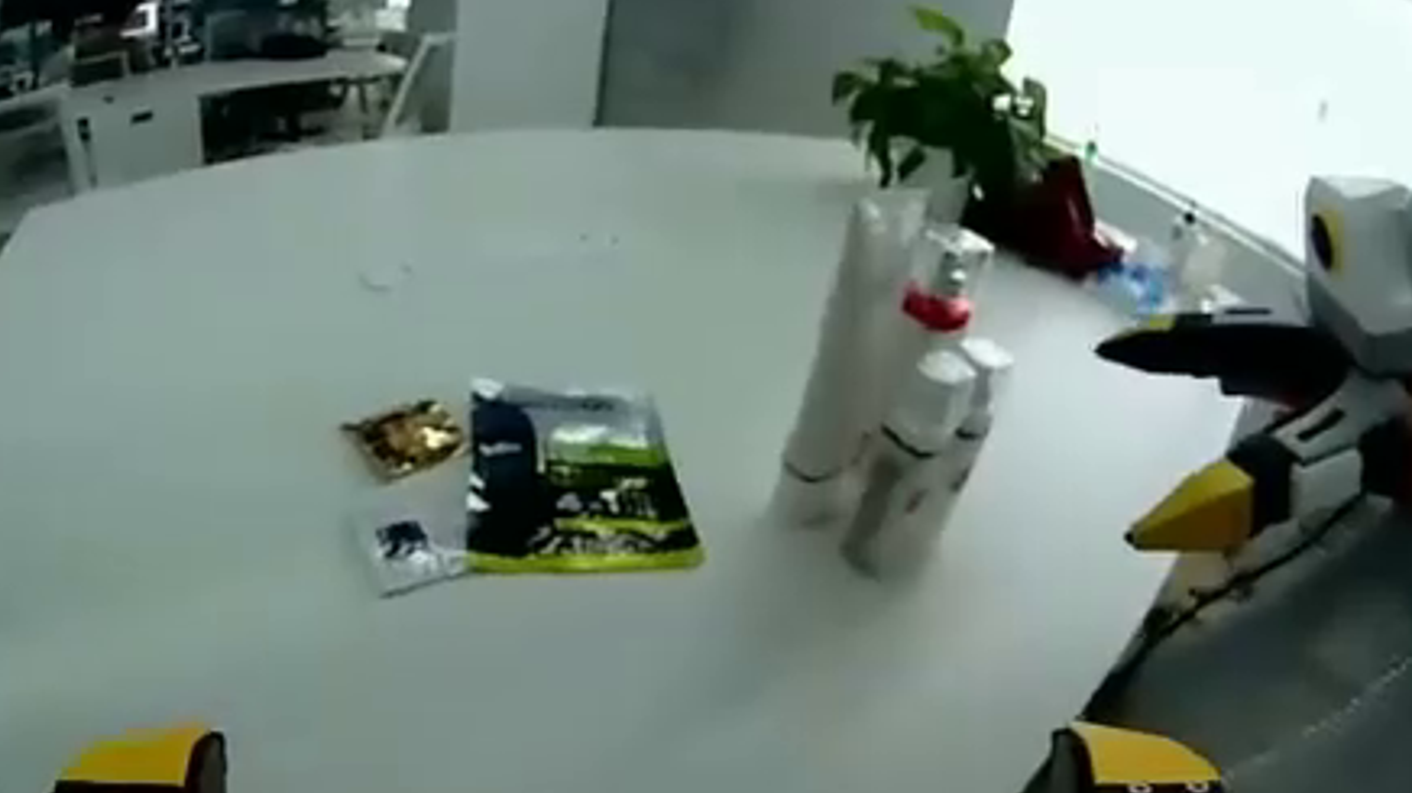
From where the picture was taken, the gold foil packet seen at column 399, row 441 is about 38.8 cm away.
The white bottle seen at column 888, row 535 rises 12.2 cm from the work surface.
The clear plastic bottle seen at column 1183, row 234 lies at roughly 110.3 cm from the camera.
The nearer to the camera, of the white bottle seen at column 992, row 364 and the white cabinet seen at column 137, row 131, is the white bottle.
